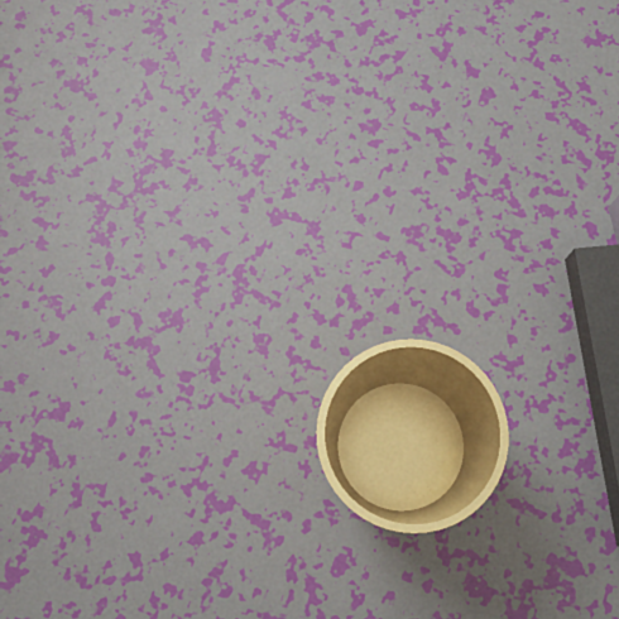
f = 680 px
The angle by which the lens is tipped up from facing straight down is 16 deg.
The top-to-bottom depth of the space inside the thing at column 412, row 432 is 10 centimeters.
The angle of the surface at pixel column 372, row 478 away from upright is 90 deg.
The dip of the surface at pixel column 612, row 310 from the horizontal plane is 0 deg.
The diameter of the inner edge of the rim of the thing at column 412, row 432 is 9 centimeters.
